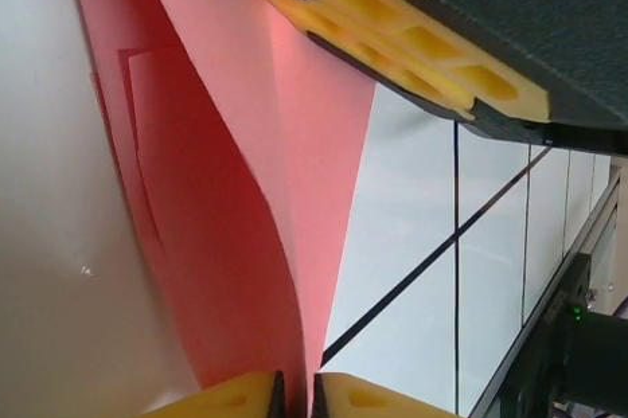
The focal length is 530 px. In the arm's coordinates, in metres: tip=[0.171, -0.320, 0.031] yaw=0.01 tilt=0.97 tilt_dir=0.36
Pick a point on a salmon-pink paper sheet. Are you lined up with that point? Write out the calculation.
Salmon-pink paper sheet: pixel (236, 121)
Where the gripper would land, going straight down: (299, 395)
Offset right in the image ≈ 0.002 m
Offset up in the image ≈ 0.048 m
Image right, in the arm's axes = (cos(yaw), sin(yaw)) = (cos(0.01), sin(0.01)) = (1.000, 0.010)
Image up, in the arm's axes = (-sin(yaw), cos(yaw)) = (-0.010, 1.000)
Move = offset right × image right + offset up × image up = 0.002 × (1.000, 0.010) + 0.048 × (-0.010, 1.000) = (0.002, 0.048) m
Target = tip + move = (0.171, -0.320) + (0.002, 0.048) = (0.173, -0.272) m
Distance to move = √(0.002² + 0.048²) = 0.048 m
Lined up (within 0.02 m)? 0.048 ≥ 0.02, so no
